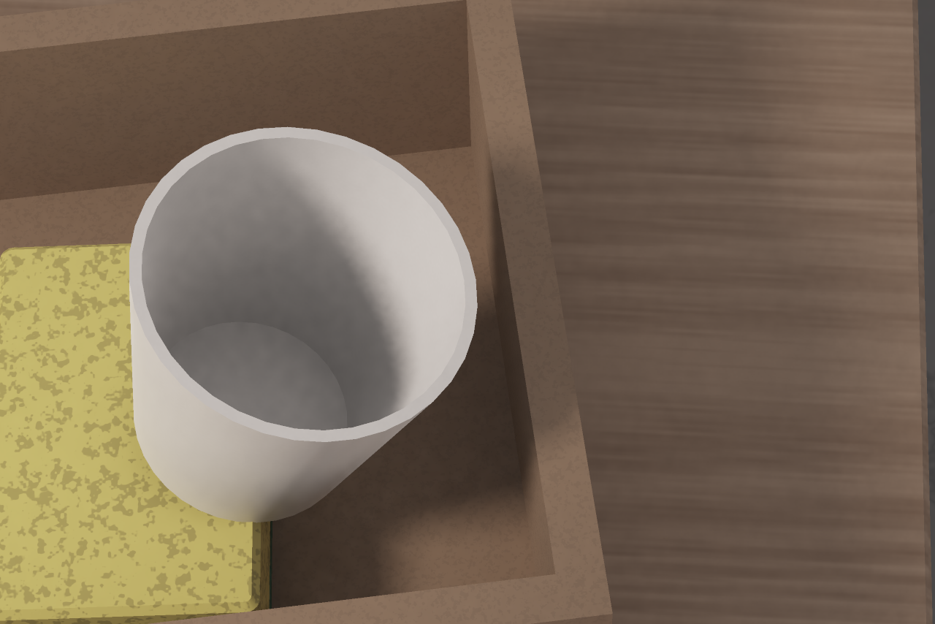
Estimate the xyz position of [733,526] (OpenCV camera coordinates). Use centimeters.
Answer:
(7.3, 5.9, 72.7)

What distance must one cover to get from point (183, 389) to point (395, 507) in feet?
0.43

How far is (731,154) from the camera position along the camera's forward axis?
790 millimetres

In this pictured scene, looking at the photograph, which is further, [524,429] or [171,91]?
[171,91]

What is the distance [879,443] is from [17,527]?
240 millimetres

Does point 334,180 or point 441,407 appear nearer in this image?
point 334,180

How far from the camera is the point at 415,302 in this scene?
0.67 m

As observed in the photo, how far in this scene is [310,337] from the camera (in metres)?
0.71

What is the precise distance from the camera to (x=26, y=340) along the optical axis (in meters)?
0.71

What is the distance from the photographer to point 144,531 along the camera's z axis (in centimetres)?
68.5

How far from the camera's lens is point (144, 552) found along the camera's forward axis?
68.2 cm

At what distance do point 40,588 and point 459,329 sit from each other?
0.435 feet

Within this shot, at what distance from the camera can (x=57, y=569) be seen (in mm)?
680

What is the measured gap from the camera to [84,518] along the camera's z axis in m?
0.69

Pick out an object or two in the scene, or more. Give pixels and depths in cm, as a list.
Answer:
- cup [288,317]: 70.5 cm

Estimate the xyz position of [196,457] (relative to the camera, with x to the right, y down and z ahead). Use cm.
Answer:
(-6.7, 3.6, 64.7)

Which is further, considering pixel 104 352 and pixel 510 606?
pixel 104 352

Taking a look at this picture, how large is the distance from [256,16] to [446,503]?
0.14 meters
